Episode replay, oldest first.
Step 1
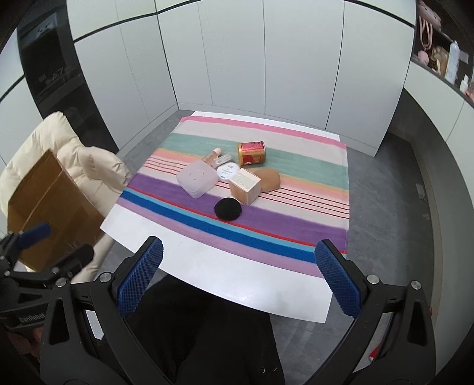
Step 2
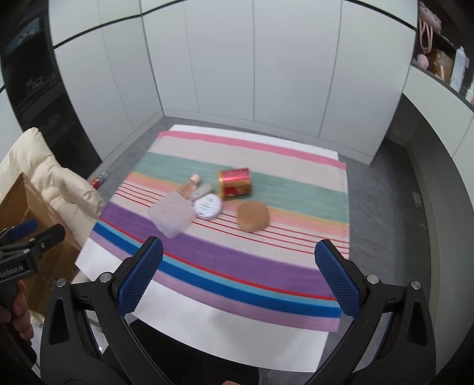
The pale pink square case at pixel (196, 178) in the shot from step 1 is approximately 8.3 cm in width.
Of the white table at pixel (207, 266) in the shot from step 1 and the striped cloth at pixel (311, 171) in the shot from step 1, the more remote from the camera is the striped cloth.
